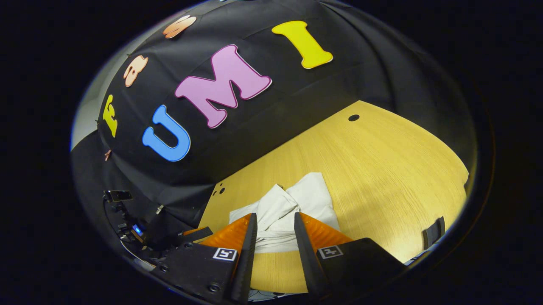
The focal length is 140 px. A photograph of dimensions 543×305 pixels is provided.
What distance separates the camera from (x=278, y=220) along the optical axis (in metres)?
0.338

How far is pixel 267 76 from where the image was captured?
50.9 cm

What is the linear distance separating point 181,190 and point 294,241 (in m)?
0.899

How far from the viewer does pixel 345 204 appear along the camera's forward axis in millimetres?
272

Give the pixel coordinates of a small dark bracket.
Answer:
[433,231]

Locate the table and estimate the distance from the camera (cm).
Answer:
[382,161], 27.7 cm

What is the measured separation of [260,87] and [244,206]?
600 millimetres

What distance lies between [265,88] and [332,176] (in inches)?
19.61

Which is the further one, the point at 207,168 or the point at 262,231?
the point at 207,168

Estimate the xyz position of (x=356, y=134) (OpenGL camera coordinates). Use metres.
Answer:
(0.314, 0.092, -0.428)

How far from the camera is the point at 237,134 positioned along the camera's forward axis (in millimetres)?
667

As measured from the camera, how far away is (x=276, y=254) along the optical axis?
26.6 cm

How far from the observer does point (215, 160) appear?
736mm

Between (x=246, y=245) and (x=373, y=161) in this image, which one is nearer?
(x=246, y=245)

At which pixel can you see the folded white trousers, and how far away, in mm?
[288, 211], 349 mm

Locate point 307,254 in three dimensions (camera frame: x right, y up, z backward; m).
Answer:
(0.025, -0.078, -0.068)

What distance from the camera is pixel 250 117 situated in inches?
24.63

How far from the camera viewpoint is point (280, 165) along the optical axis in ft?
1.971

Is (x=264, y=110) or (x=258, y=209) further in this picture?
(x=264, y=110)

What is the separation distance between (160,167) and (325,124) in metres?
1.050
